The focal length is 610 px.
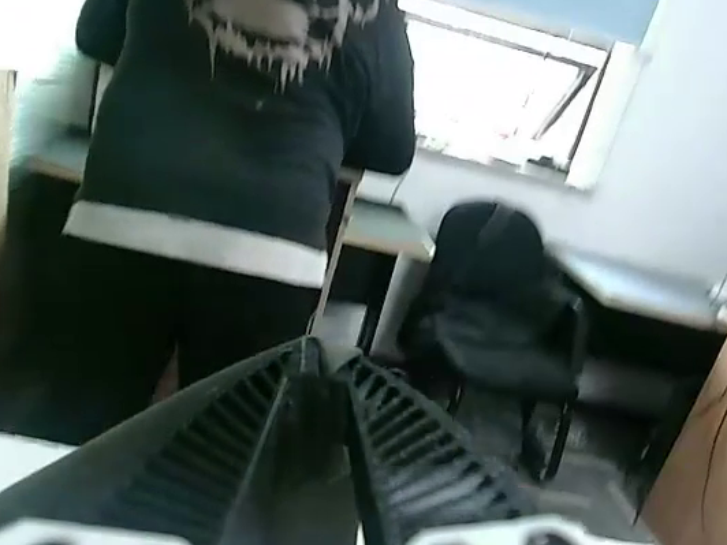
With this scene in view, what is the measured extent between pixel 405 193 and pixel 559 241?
0.658 m

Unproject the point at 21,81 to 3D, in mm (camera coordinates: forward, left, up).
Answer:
(1580, 881, 493)

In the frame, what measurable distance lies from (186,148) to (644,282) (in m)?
1.823

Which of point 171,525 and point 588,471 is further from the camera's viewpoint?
point 588,471

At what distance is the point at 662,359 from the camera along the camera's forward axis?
92.99 inches

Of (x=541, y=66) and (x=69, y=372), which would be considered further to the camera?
(x=541, y=66)

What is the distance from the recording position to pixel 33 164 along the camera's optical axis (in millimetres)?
1732

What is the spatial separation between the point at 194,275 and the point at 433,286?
1.400 meters

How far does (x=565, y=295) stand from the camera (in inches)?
83.88

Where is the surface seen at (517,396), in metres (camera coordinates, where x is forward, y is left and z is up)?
(2.011, -0.499, -0.404)

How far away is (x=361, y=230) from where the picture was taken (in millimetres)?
1952

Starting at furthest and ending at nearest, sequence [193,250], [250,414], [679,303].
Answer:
[679,303], [193,250], [250,414]

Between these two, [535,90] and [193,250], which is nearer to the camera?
[193,250]

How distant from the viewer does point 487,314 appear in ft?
7.292

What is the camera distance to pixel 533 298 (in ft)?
7.294

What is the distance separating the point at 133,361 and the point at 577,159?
6.304 feet

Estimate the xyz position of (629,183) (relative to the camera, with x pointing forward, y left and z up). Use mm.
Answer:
(2437, -1042, 349)

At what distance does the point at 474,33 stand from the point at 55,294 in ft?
5.988

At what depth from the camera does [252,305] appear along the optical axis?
1.035 metres

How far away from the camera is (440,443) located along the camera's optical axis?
10.0 cm

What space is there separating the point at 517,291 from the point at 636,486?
80.7 cm

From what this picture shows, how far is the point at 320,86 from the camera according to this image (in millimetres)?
969

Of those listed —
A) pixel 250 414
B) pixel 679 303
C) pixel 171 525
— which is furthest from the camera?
pixel 679 303
